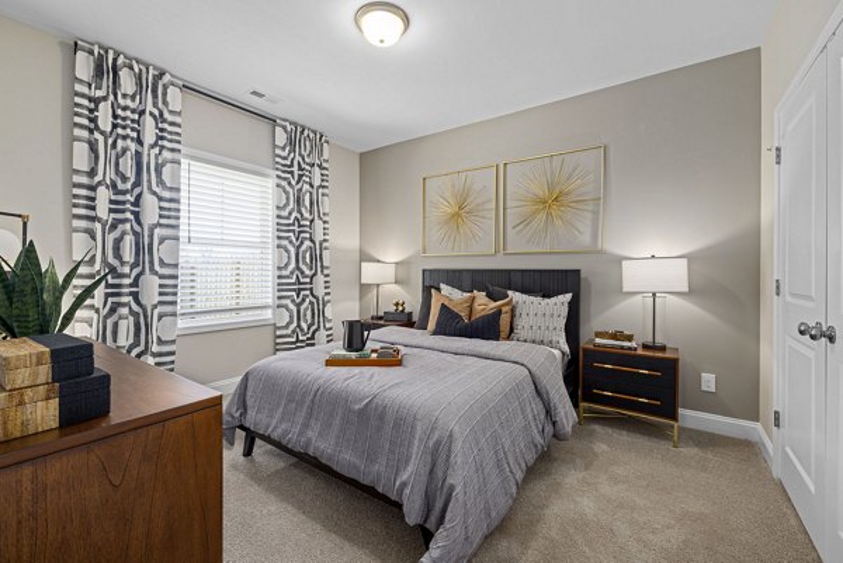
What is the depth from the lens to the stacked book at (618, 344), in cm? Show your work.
Edge pixels: (593, 342), (637, 345)
Actual size parallel to the image plane: about 32.2 cm
Size in pixels = sqrt((637 - 593)^2 + (345 - 342)^2) = 44 px
Focal length: about 380 px
Distance = focal length * actual size / size in pixels = 380 * 32.2 / 44 = 278.1 cm
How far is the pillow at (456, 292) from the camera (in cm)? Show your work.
Edge pixels: (439, 284), (469, 294)
Actual size parallel to the image plane: about 31.3 cm
Size in pixels = sqrt((469 - 439)^2 + (294 - 284)^2) = 32 px
Distance = focal length * actual size / size in pixels = 380 * 31.3 / 32 = 371.7 cm
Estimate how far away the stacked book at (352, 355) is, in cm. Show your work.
Edge pixels: (329, 353), (372, 354)
Actual size parallel to the image plane: about 25.7 cm
Size in pixels = sqrt((372 - 329)^2 + (354 - 353)^2) = 43 px
Distance = focal length * actual size / size in pixels = 380 * 25.7 / 43 = 227.1 cm
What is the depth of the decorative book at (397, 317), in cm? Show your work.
Edge pixels: (382, 316), (412, 317)
Actual size parallel to the image plane: about 32.9 cm
Size in pixels = sqrt((412 - 382)^2 + (317 - 316)^2) = 30 px
Distance = focal length * actual size / size in pixels = 380 * 32.9 / 30 = 416.7 cm
